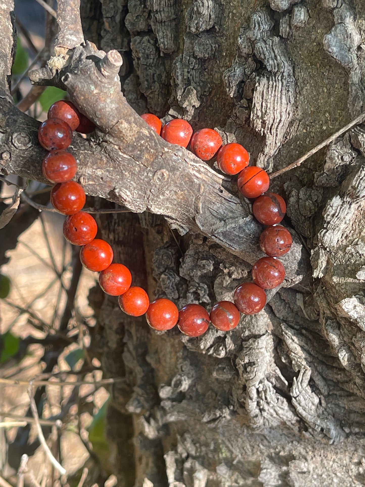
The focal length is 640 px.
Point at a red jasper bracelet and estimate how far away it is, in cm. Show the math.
Position in the image: (121, 274)
Endpoints: (38, 136), (273, 287)
Size in pixels = sqrt((273 - 38)**2 + (287 - 136)**2) = 279 px
Physical size ~ 7.2 cm
Distance from the camera = focal length * physical size / size in pixels = 640 * 7.2 / 279 = 16.5 cm
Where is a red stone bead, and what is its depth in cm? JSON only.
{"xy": [67, 198], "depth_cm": 15.4}
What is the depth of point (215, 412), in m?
0.191
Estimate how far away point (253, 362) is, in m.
0.177
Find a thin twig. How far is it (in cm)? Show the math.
Position in the image: (84, 210)
Endpoints: (21, 198), (129, 212)
Size in pixels = sqrt((129 - 21)**2 + (212 - 198)**2) = 109 px
Physical size ~ 3.1 cm
Distance from the camera = focal length * physical size / size in pixels = 640 * 3.1 / 109 = 18.2 cm
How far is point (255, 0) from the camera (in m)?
0.171
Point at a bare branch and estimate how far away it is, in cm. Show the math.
Position in the image: (41, 433)
Endpoints: (27, 388), (62, 474)
Size in pixels = sqrt((62 - 27)**2 + (474 - 388)**2) = 93 px
Physical size ~ 2.9 cm
Distance from the camera = focal length * physical size / size in pixels = 640 * 2.9 / 93 = 20.0 cm
